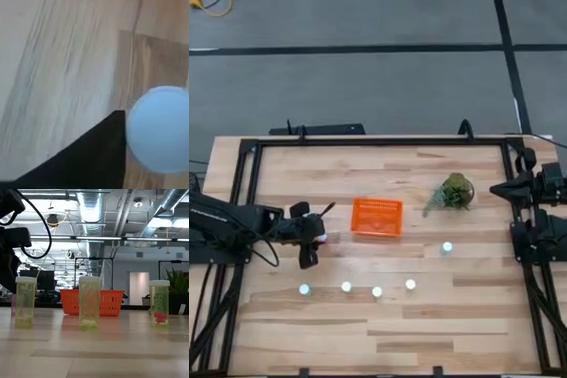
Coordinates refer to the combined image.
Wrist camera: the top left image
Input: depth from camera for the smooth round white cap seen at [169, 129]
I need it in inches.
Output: 3.7 in
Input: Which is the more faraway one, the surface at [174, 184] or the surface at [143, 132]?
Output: The surface at [174, 184]
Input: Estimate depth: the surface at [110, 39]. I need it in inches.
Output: 6.5 in
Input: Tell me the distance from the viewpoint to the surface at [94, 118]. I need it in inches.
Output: 6.3 in
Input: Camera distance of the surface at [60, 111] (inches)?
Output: 6.5 in
